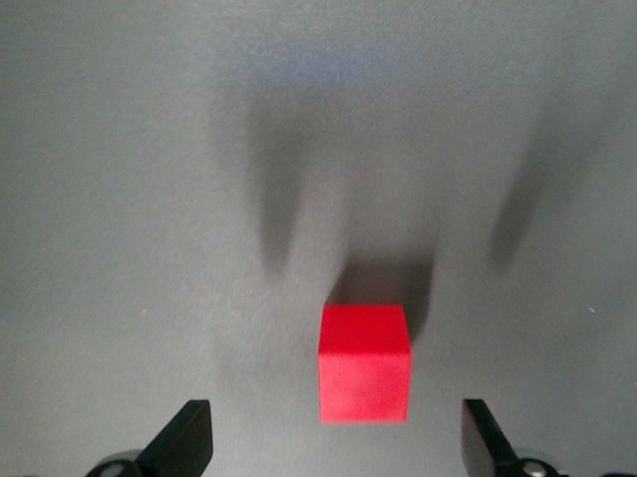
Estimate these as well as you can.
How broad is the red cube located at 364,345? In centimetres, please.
Approx. 3.3 centimetres.
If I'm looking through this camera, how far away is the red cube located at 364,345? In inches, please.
Approx. 6.1 inches.
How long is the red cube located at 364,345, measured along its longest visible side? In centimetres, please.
Approx. 4.6 centimetres.
